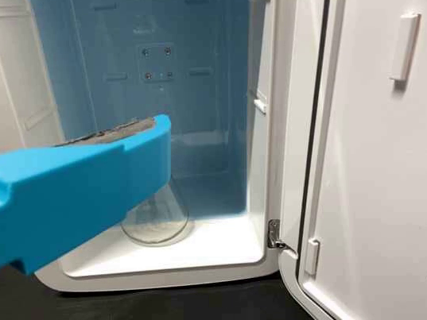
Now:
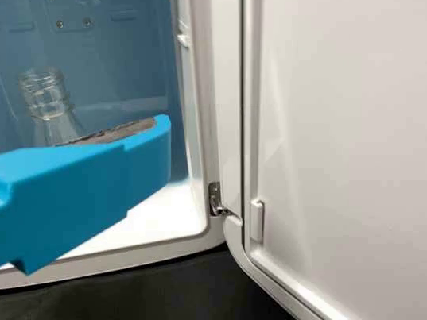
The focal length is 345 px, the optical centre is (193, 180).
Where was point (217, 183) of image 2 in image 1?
[277, 220]
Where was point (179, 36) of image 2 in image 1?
[255, 101]
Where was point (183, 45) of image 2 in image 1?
[259, 109]
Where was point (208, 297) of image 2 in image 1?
[263, 318]
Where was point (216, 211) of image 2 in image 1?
[274, 244]
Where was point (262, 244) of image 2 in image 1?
[314, 278]
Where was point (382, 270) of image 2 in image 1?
[422, 306]
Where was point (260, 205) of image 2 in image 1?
[316, 244]
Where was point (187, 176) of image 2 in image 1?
[245, 209]
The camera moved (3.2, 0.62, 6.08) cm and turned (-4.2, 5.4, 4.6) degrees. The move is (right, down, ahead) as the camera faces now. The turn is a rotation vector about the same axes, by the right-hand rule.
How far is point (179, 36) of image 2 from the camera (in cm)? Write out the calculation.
In image 1: (255, 101)
Lens distortion: small
Corrected for the turn = (255, 101) rotated by (4.2, -5.4, -4.6) degrees = (215, 71)
Shift in x = 215 - 179 = 36 px
Pixels from centre = 215 - 193 = 22 px
Depth = (focal length * move right - pixels from centre * move ahead) / shift = (345 * 3.2 - 22 * 6.08) / 36 = (1104 - 133.76) / 36 = 970.24 / 36 = 27.0 cm
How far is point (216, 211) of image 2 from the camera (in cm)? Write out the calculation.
In image 1: (274, 244)
Lens distortion: small
Corrected for the turn = (274, 244) rotated by (4.2, -5.4, -4.6) degrees = (243, 212)
Shift in x = 243 - 216 = 27 px
Pixels from centre = 243 - 193 = 50 px
Depth = (focal length * move right - pixels from centre * move ahead) / shift = (345 * 3.2 - 50 * 6.08) / 27 = (1104 - 304) / 27 = 800 / 27 = 29.6 cm
